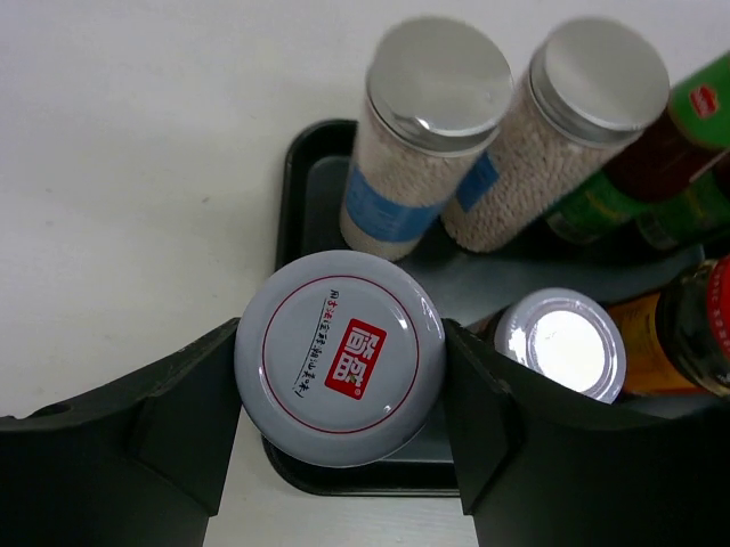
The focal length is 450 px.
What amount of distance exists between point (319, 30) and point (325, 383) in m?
0.333

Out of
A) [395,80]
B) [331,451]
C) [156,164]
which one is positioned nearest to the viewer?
[331,451]

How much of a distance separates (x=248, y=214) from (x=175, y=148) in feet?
0.238

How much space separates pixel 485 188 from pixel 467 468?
0.584ft

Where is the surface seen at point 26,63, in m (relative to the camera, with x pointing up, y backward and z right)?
(0.156, -0.317, -0.237)

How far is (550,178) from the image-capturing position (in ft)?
0.714

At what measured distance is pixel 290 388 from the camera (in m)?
0.119

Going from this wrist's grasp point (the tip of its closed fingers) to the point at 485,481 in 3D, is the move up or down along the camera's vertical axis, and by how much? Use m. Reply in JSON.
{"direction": "down", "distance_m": 0.026}

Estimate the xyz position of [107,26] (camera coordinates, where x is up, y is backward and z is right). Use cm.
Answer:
(19.2, -33.4, -18.9)

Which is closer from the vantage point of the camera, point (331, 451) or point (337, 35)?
point (331, 451)

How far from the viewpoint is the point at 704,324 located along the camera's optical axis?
18.3 cm

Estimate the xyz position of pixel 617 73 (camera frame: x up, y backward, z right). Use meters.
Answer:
(0.087, -0.186, 0.110)

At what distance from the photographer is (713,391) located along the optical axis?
19.3cm

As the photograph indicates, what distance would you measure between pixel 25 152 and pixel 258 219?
164mm

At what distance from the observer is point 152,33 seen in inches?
13.28

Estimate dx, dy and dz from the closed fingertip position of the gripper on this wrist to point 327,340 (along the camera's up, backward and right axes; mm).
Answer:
(0, 29, -3)

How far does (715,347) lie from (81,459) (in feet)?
0.722

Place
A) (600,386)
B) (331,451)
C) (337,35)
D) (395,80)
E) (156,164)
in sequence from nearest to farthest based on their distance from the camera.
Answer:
(331,451)
(395,80)
(600,386)
(156,164)
(337,35)

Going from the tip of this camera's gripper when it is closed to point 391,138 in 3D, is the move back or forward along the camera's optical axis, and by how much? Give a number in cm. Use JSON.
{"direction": "forward", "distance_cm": 2.9}

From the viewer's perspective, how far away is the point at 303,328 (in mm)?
122

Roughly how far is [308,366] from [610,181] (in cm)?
22.1

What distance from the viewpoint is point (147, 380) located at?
9.3cm

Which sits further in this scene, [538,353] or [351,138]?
[351,138]

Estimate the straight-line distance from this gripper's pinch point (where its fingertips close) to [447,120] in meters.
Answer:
0.089

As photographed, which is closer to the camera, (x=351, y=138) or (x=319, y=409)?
(x=319, y=409)

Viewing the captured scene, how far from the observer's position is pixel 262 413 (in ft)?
0.391

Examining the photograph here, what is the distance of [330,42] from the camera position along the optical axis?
355 mm
